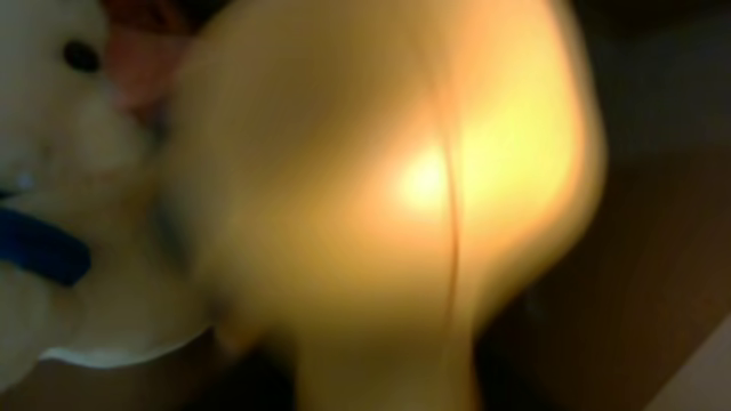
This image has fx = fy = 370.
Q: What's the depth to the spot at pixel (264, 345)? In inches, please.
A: 3.2 in
